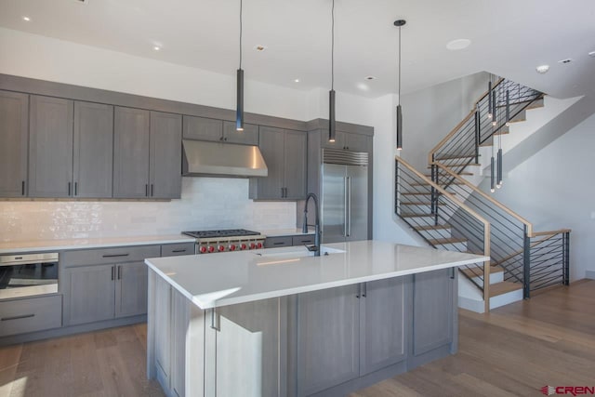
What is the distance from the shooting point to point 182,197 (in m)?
4.82

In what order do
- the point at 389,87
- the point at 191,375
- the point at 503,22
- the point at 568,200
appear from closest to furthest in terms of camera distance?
the point at 191,375 < the point at 503,22 < the point at 389,87 < the point at 568,200

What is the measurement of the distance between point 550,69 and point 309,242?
386cm

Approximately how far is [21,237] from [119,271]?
1141mm

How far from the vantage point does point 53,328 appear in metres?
3.54

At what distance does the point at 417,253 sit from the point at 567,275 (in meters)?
4.53

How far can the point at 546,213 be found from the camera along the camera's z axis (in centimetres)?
687

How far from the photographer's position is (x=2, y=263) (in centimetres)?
328

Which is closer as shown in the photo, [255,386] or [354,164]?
[255,386]

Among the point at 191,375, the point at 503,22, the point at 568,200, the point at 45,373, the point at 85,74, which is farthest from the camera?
the point at 568,200

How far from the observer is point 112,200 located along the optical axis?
4.33 m

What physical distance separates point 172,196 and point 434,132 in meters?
5.61

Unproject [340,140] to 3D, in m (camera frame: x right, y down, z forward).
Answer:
(0.67, -0.90, 5.59)

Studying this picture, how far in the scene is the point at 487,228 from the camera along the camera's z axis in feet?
14.8

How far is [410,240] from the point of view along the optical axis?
5.41 meters

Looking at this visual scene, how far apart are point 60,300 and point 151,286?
1462mm

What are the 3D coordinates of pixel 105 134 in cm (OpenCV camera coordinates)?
(-217, -73, 406)

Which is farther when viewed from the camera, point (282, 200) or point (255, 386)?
point (282, 200)

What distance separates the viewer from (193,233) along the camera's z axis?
4.52 m

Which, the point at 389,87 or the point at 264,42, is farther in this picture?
the point at 389,87

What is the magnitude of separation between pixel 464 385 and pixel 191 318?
2.12m

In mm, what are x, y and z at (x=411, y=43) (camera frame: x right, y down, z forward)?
(1228, -1674, 3871)

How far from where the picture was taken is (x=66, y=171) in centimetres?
386
